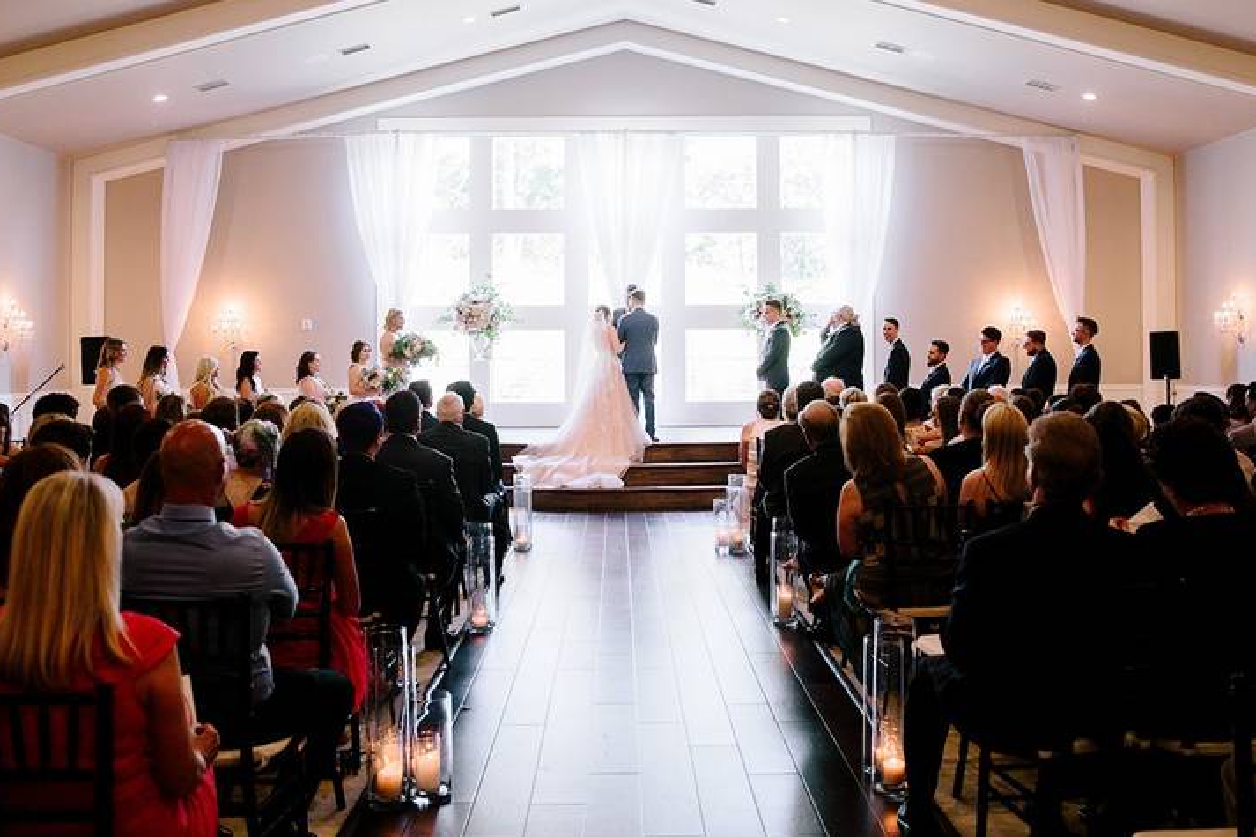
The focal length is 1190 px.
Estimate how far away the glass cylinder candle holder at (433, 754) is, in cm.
378.1
